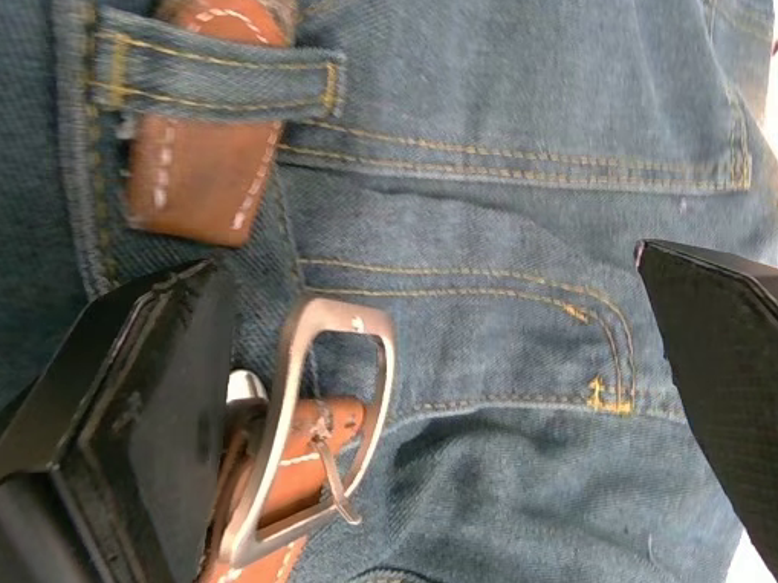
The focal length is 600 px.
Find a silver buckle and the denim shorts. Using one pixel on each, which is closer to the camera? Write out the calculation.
Silver buckle: at (246, 542), depth ≈ 8.9 cm
Denim shorts: at (538, 57), depth ≈ 15.4 cm
Depths: 8.9 < 15.4
Closer to the camera: silver buckle
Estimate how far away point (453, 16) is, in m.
0.137
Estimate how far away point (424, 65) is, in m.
0.131
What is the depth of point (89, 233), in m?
0.089
